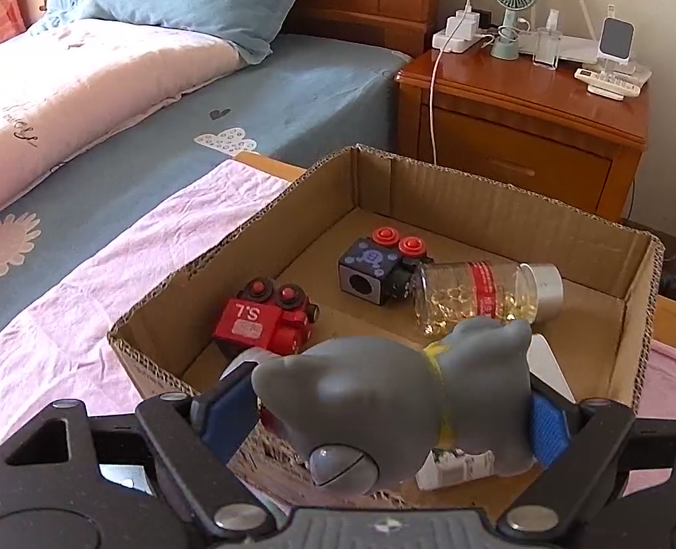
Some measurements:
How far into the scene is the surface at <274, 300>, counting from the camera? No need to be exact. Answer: The camera is 30 centimetres from the surface at <274, 300>.
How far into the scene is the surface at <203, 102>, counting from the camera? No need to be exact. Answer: The camera is 83 centimetres from the surface at <203, 102>.
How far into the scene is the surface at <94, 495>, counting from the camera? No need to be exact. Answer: The camera is 6 centimetres from the surface at <94, 495>.
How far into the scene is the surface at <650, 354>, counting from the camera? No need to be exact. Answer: The camera is 30 centimetres from the surface at <650, 354>.
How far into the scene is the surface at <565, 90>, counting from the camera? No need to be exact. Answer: The camera is 81 centimetres from the surface at <565, 90>.
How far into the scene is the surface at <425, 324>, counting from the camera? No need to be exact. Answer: The camera is 31 centimetres from the surface at <425, 324>.
